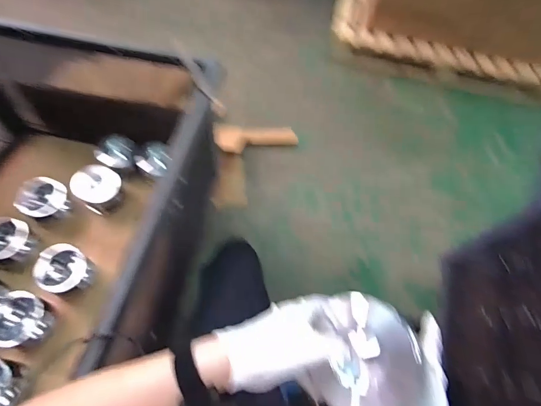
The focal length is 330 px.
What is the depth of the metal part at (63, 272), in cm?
89.3
